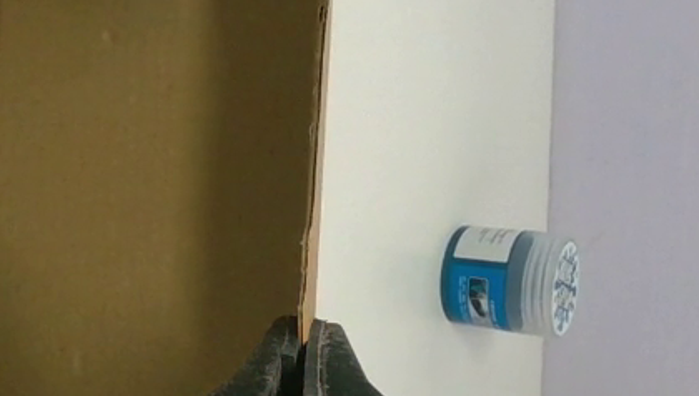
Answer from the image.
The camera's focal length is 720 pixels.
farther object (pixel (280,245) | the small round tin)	The small round tin
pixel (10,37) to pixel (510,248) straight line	31.1 cm
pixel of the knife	No knife in view
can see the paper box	1
